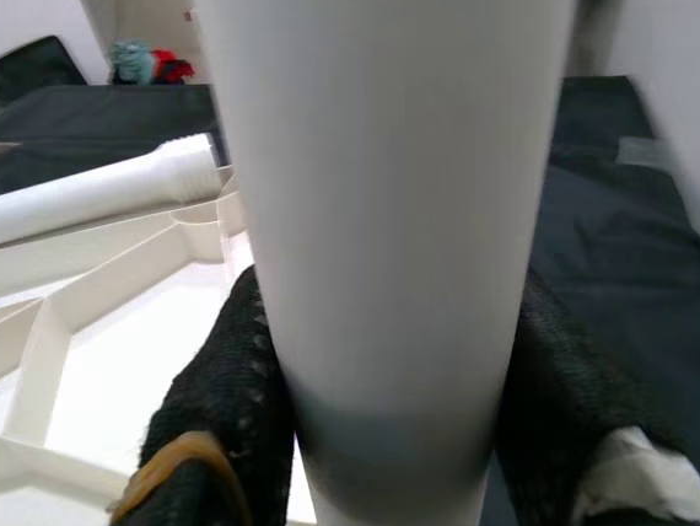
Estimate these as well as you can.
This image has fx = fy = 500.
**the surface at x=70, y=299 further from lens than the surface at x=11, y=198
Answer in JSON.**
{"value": false}

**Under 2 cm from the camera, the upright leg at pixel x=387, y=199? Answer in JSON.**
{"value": false}

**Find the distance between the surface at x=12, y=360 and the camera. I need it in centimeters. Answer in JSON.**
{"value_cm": 26.6}

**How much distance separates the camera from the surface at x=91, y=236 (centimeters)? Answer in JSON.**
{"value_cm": 33.7}

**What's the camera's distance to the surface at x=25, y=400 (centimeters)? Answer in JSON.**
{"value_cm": 23.7}

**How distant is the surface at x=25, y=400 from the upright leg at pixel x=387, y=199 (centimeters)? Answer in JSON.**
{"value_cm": 25.8}

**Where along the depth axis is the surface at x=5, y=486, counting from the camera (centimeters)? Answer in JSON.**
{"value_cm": 21.3}

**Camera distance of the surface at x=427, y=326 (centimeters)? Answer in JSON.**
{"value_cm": 5.4}

